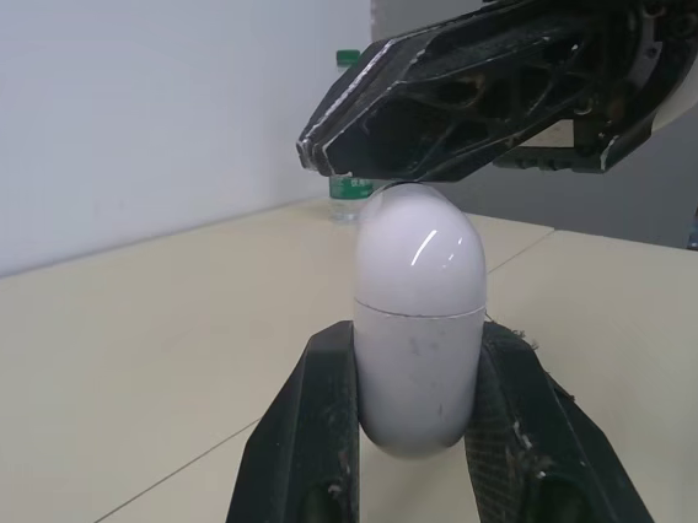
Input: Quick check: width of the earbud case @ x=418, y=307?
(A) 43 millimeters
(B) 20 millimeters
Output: B
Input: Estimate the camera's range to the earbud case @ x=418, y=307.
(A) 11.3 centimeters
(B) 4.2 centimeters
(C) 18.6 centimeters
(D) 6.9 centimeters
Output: D
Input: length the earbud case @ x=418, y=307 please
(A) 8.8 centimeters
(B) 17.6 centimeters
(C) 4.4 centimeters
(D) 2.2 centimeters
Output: C
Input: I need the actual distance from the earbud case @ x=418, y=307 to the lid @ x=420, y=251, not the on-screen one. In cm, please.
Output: 0.8 centimeters.
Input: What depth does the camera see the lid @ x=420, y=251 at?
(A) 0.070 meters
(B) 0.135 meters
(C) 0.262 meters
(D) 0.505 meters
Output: A
